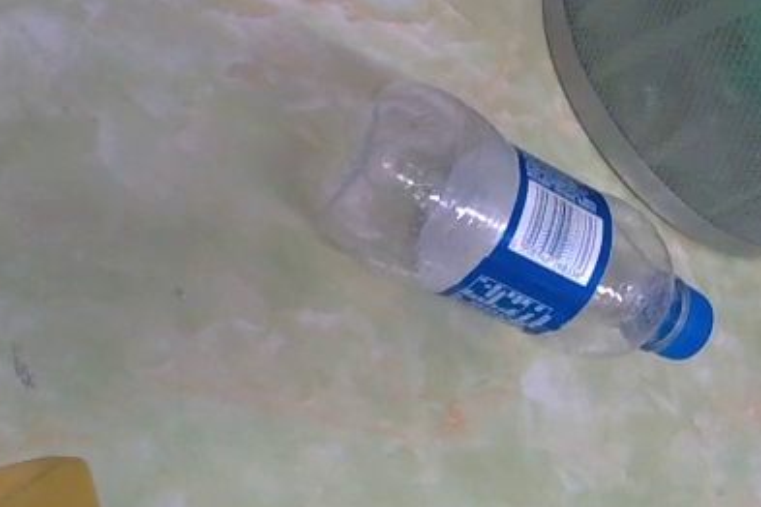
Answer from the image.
**Sorting the bottle at x=436, y=204 and the blue cap at x=682, y=335 by pixel row counted from the top, largest first, which ends up first in the list: the blue cap at x=682, y=335 or the bottle at x=436, y=204?
A: the bottle B: the blue cap**
B

**Scanning the image column by column from right to left, which do you reach first, the blue cap at x=682, y=335 or the bottle at x=436, y=204?
A: the bottle B: the blue cap**
B

**To carry the bottle at x=436, y=204 over to the blue cap at x=682, y=335, should the arm head toward the left side of the frame?
A: no B: yes**
A

